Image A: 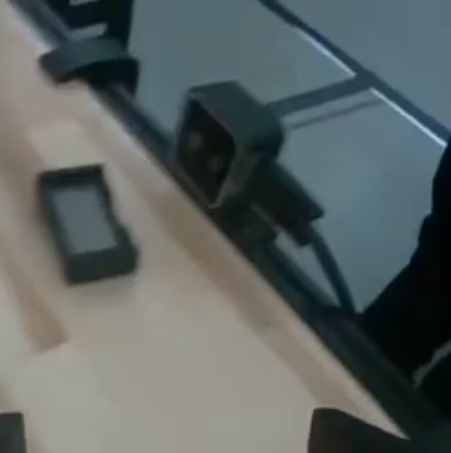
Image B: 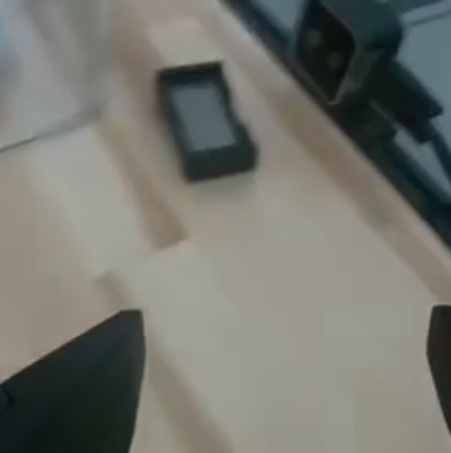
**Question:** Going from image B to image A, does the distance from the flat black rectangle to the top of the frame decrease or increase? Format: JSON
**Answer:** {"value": "increase"}

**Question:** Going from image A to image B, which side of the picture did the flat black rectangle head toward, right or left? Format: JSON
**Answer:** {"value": "right"}

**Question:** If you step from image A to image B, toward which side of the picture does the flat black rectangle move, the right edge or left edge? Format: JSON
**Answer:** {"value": "right edge"}

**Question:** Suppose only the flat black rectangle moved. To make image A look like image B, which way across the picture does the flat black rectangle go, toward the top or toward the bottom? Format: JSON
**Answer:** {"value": "toward the top"}

